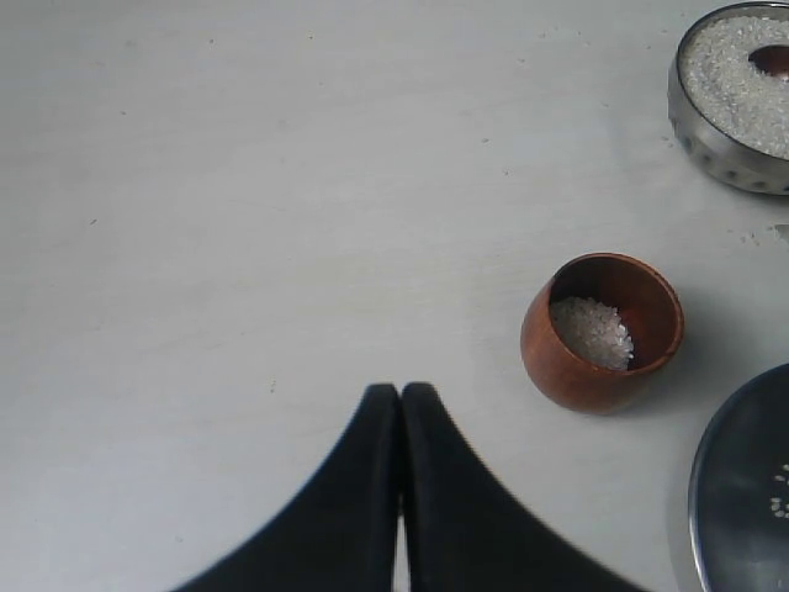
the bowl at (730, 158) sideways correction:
Right: 20.7 centimeters
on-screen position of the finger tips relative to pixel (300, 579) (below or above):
Above
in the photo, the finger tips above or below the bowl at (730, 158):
Below
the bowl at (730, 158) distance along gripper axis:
27.8 centimeters
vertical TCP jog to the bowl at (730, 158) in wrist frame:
Up: 0.3 centimeters
